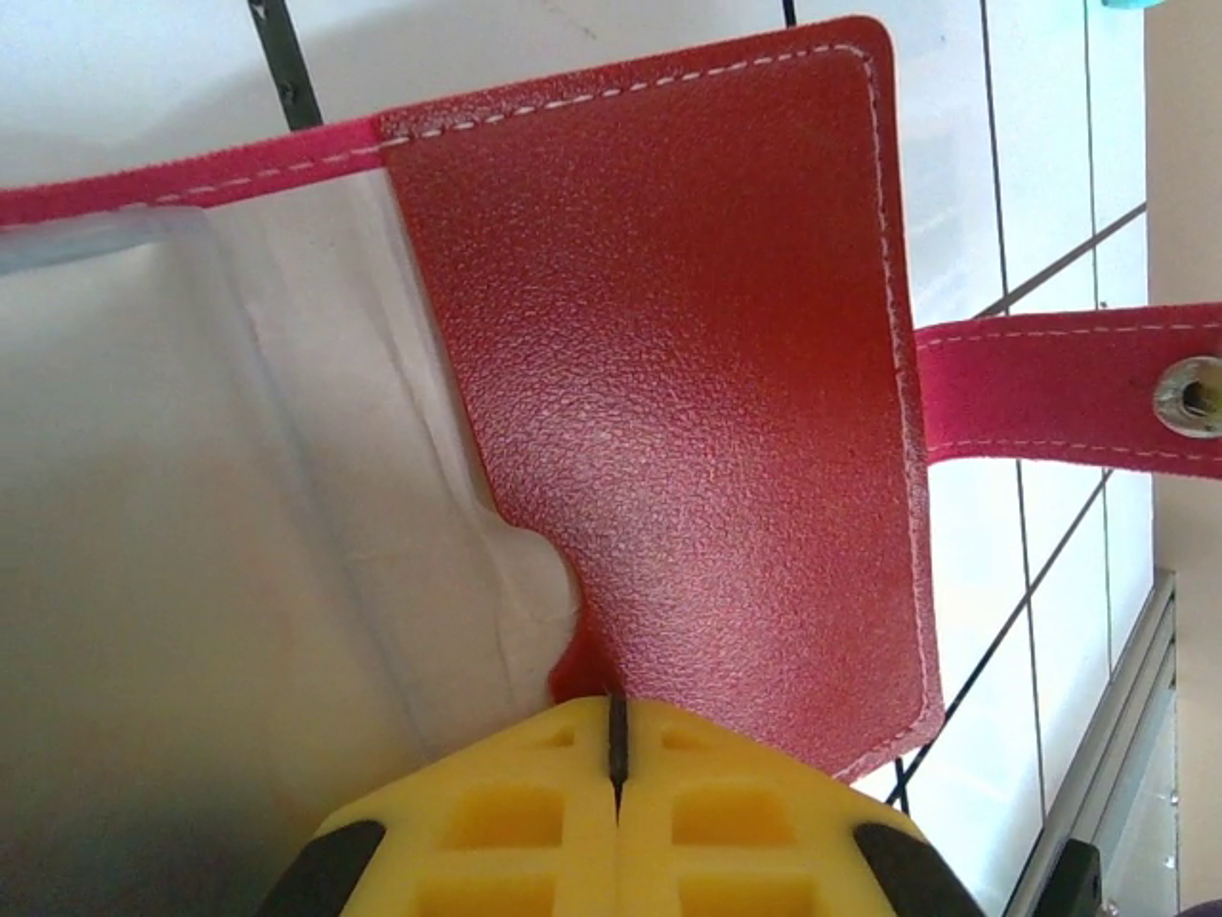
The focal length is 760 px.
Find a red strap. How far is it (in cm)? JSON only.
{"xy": [1028, 386], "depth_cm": 10.1}
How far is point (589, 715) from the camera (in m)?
0.084
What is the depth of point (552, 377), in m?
0.081
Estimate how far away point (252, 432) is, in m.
0.074
